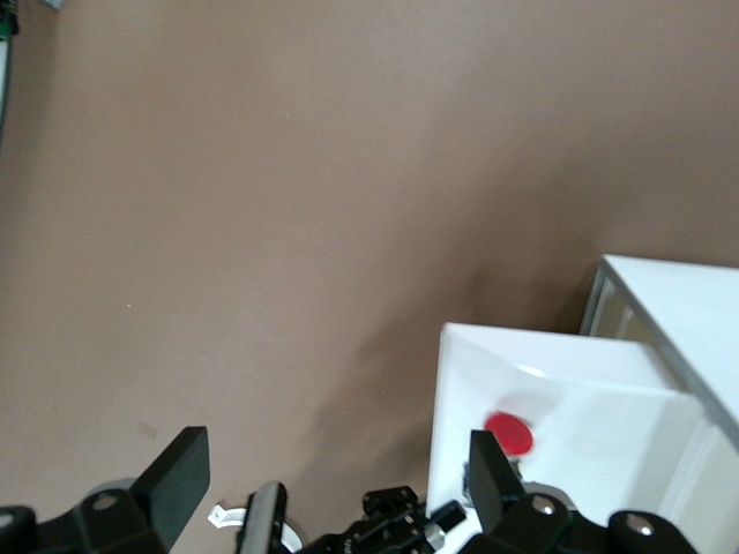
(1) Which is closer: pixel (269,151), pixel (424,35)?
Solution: Pixel (424,35).
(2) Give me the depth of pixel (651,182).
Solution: ~398 mm.
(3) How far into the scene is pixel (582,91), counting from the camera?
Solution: ~379 mm.
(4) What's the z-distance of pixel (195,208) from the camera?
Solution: ~494 mm.
